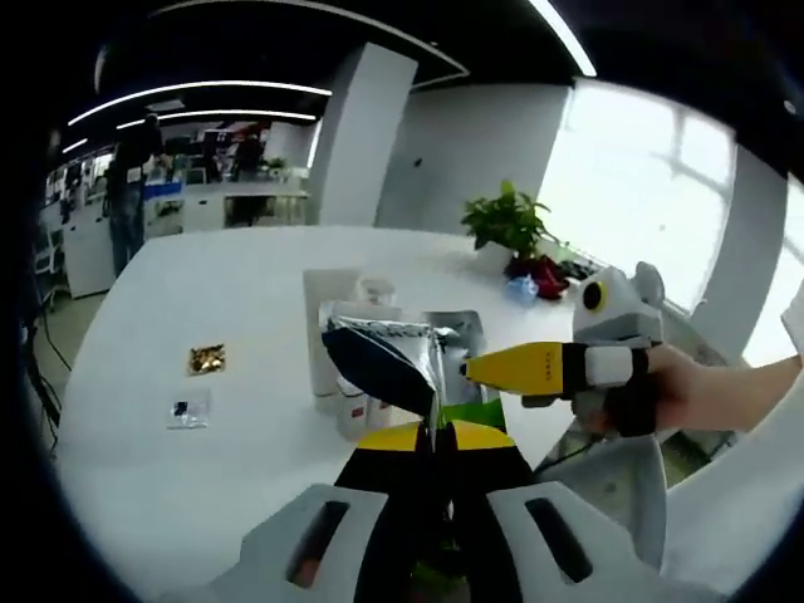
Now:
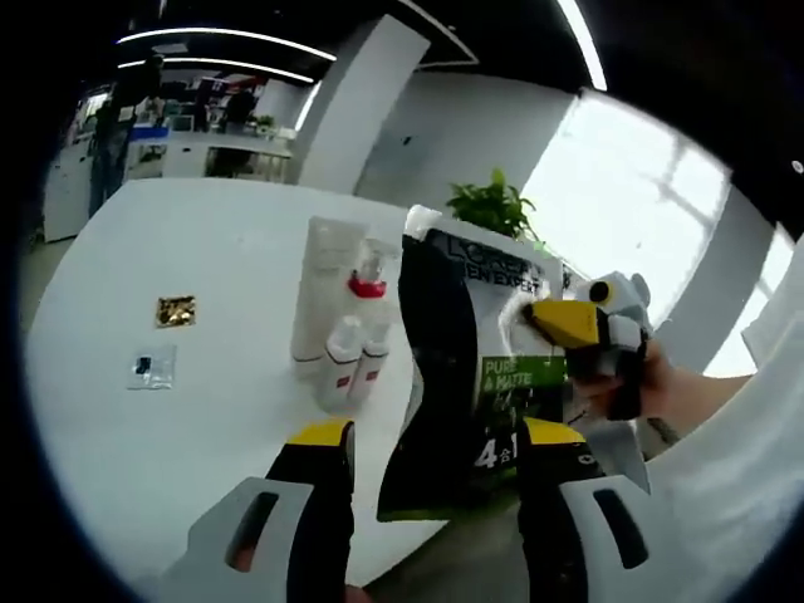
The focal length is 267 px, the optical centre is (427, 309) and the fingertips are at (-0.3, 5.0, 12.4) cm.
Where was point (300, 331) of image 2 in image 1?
[315, 370]
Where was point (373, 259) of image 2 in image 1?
[371, 299]
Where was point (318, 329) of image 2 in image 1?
[329, 368]
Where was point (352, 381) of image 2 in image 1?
[367, 410]
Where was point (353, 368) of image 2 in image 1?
[365, 399]
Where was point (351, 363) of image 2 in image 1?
[361, 396]
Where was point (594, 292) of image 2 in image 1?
[587, 298]
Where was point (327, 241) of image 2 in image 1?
[323, 288]
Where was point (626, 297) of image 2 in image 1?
[622, 300]
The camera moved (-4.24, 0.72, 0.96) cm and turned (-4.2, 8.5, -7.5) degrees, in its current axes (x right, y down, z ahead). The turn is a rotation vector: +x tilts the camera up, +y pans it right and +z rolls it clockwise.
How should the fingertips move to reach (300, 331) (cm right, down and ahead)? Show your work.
Match in image 1: (315, 370)
Lens distortion: small
Corrected for the turn = (315, 370) rotated by (4.2, -8.5, 7.5) degrees = (260, 335)
Disparity in x = 260 - 300 = -40 px
Pixels from centre = 260 - 427 = -167 px
Depth = (focal length * move right - pixels from centre * move ahead) / disparity = (267 * (-4.24) - (-167) * 0.96) / (-40) = (-1132.08 - (-160.32)) / (-40) = -971.76 / (-40) = 24.3 cm
Right of the camera ~ -12.6 cm
Down from the camera ~ 2.1 cm
From the fingertips = (right, down, depth) - fingertips = (-12.6, 2.1, 24.3) - (-0.3, 5.0, 12.4) = (-12.3, -2.9, 11.9) cm
Is that point where the fingertips would close? no
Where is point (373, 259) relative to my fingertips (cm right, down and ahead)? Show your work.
Match in image 1: (371, 299)
Lens distortion: small
Corrected for the turn = (371, 299) rotated by (4.2, -8.5, 7.5) degrees = (331, 268)
Disparity in x = 331 - 373 = -42 px
Pixels from centre = 331 - 427 = -96 px
Depth = (focal length * move right - pixels from centre * move ahead) / disparity = (267 * (-4.24) - (-96) * 0.96) / (-42) = (-1132.08 - (-92.16)) / (-42) = -1039.92 / (-42) = 24.8 cm
Right of the camera ~ -5.1 cm
Down from the camera ~ -4.8 cm
From the fingertips = (right, down, depth) - fingertips = (-5.1, -4.8, 24.8) - (-0.3, 5.0, 12.4) = (-4.8, -9.8, 12.4) cm
Is that point where the fingertips would close? no
